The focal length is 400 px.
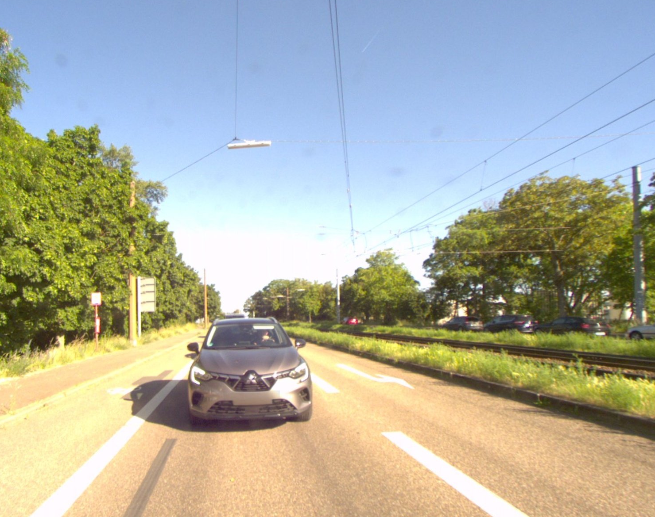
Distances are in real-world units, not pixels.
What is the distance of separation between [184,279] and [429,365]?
40.5 m

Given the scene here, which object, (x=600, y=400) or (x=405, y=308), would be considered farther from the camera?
(x=405, y=308)

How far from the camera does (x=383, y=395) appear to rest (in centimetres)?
858

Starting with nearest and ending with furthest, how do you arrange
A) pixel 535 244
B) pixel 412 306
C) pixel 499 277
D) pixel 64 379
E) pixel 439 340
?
1. pixel 64 379
2. pixel 439 340
3. pixel 535 244
4. pixel 499 277
5. pixel 412 306

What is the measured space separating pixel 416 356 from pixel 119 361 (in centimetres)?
1149

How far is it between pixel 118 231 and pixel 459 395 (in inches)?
780

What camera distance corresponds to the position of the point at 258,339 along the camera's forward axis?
7197 mm

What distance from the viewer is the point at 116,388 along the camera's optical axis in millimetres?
9180

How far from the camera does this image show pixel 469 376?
954 centimetres

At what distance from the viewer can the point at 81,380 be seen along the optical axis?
9871mm

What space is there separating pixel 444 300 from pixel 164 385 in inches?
2058

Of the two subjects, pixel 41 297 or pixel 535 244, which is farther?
pixel 535 244

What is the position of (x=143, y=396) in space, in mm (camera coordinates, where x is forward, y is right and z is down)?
(8072, -4115, 3047)

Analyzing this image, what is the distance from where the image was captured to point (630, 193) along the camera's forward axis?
1501 inches

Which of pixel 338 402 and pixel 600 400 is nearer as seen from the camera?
pixel 600 400

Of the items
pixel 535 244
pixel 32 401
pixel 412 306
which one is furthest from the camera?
pixel 412 306

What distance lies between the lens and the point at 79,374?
1102 cm

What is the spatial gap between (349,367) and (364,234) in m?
15.0

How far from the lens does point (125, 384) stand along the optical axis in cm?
979

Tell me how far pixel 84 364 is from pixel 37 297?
15.7 feet

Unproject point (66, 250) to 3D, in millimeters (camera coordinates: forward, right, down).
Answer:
(12127, -8716, -401)

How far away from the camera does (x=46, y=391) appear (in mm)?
8123

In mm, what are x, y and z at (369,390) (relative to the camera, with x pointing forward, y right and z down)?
(9148, 876, 2963)
